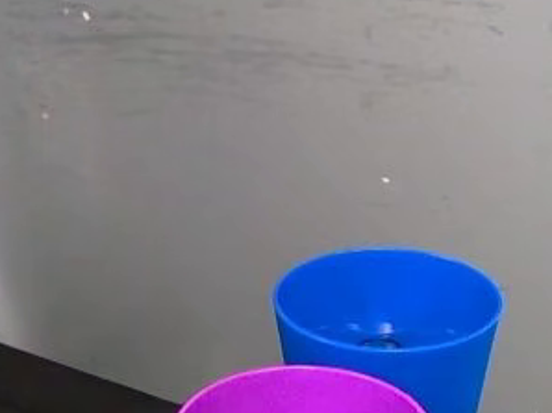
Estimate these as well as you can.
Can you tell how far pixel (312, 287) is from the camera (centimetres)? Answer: 22.2cm.
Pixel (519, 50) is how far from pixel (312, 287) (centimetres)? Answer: 39.8cm.
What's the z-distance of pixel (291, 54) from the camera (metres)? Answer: 0.643m.
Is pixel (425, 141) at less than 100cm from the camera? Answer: Yes.
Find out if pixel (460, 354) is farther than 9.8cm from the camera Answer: Yes.
